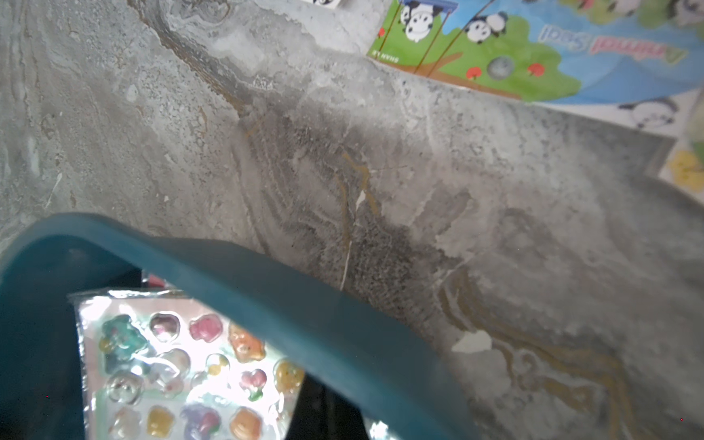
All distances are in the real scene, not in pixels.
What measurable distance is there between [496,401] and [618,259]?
56 millimetres

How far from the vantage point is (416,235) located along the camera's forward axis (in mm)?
105

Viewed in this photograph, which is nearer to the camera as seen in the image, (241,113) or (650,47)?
(650,47)

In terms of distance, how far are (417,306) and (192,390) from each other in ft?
0.297

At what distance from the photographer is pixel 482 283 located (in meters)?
0.099

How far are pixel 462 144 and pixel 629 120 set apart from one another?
4.5 cm

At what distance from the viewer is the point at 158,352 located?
0.097 metres

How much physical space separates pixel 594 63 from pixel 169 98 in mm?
188

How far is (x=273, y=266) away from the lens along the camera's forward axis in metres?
0.115

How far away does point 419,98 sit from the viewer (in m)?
0.106

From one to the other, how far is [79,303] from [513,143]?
0.522ft

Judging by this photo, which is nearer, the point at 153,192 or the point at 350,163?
the point at 350,163

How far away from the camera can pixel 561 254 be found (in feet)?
0.305

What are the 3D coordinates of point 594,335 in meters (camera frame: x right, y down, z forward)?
(0.073, 0.032, 0.091)

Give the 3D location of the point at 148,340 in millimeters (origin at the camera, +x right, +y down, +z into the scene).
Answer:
(-76, 42, 96)

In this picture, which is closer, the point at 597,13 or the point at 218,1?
the point at 597,13

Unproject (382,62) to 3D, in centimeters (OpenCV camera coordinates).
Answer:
(1.2, -5.9, 10.8)

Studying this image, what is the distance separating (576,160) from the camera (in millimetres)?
92

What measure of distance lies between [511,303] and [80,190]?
248 mm

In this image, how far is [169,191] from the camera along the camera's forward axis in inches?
5.59

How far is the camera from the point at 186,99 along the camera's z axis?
0.459ft
